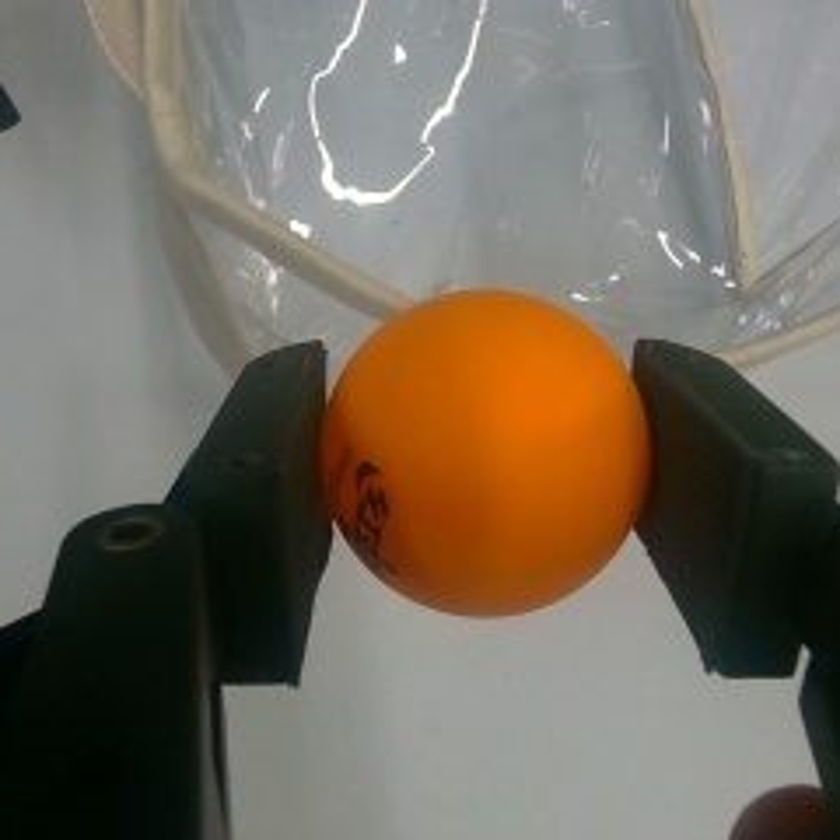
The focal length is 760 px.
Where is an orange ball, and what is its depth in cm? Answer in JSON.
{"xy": [484, 428], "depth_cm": 8.3}
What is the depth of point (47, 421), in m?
0.333
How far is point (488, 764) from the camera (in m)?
0.325
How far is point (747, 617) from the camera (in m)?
0.079
